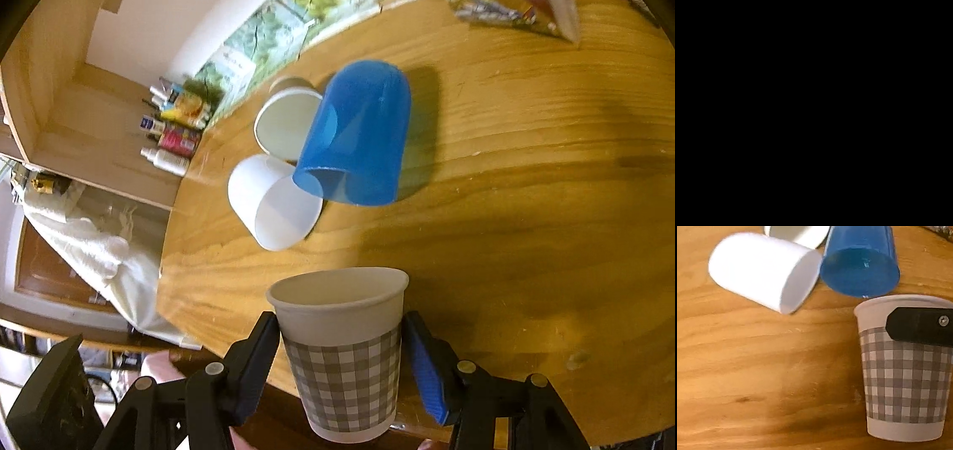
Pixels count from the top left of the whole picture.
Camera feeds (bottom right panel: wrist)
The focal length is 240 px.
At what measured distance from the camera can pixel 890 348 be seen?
0.123 meters

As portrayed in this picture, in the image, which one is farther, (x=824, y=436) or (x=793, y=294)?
(x=793, y=294)

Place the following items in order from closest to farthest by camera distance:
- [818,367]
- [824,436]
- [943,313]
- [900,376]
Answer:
1. [943,313]
2. [900,376]
3. [824,436]
4. [818,367]

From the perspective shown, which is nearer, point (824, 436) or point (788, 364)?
point (824, 436)

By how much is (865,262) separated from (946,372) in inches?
4.53

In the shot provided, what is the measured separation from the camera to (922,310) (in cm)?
10.2

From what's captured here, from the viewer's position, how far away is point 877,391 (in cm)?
12.8

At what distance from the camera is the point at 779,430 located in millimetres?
157

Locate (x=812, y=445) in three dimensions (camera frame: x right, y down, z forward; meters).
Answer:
(-0.003, 0.074, 0.152)

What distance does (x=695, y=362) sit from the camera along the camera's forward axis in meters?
0.184

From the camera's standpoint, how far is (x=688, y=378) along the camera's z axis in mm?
176

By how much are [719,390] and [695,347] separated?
4.9cm

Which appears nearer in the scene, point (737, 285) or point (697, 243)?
point (737, 285)

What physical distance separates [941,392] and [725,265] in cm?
18.8

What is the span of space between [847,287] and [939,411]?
14.1 cm

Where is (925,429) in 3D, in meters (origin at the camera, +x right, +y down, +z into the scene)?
(0.061, 0.049, 0.113)

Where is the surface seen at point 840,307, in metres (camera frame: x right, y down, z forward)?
(0.023, -0.028, 0.217)

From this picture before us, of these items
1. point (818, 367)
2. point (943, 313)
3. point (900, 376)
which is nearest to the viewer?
point (943, 313)

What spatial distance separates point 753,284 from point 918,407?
14.5cm

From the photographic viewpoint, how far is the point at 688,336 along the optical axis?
0.648 ft

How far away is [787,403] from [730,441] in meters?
0.051

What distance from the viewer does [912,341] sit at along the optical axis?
10.7cm

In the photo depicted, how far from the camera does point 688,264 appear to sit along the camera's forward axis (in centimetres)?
25.2
